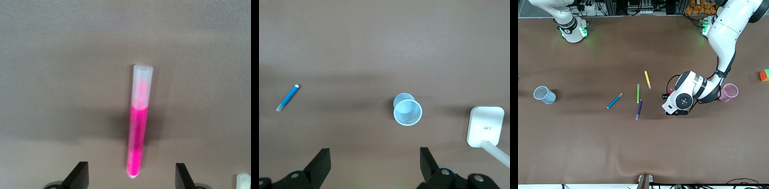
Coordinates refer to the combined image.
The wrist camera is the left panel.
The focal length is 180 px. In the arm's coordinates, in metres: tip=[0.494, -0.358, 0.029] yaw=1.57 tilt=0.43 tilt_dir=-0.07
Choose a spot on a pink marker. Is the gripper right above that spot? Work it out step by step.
Pink marker: pixel (138, 129)
Where the gripper would land: (133, 152)
Gap right in the image: about 0.006 m
Gap up in the image: about 0.030 m
Image right, in the arm's axes = (cos(yaw), sin(yaw)) = (cos(1.57), sin(1.57)) = (0.001, 1.000)
Image up, in the arm's axes = (-sin(yaw), cos(yaw)) = (-1.000, 0.001)
Move = gap right * image right + gap up * image up = 0.006 * (0.001, 1.000) + 0.030 * (-1.000, 0.001) = (-0.030, 0.006) m
New position = tip + move = (0.494, -0.358) + (-0.030, 0.006) = (0.464, -0.352) m
Length of the move = sqrt((-0.030)^2 + 0.006^2) = 0.031 m
Lined up (within 0.02 m)? 0.031 >= 0.02, so no
